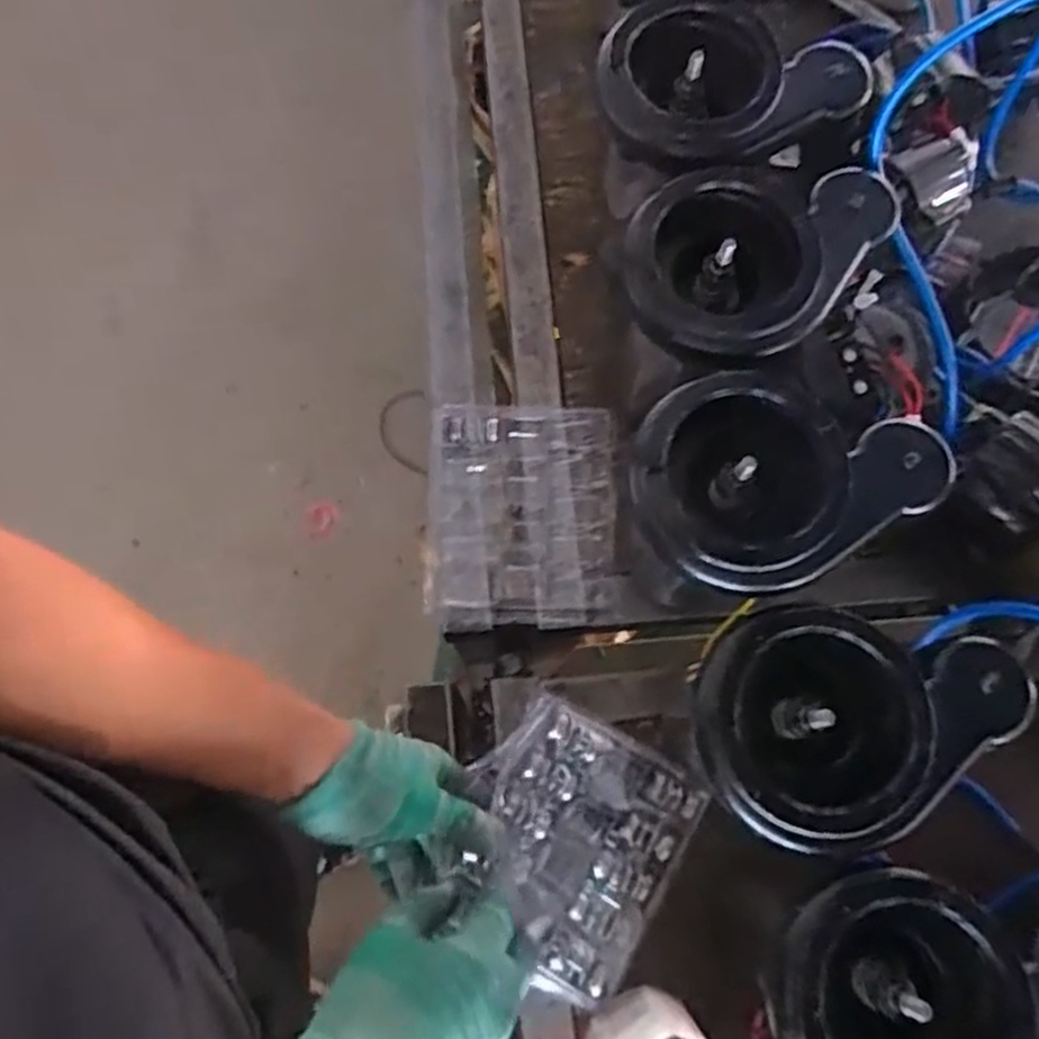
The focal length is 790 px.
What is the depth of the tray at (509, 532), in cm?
59.4
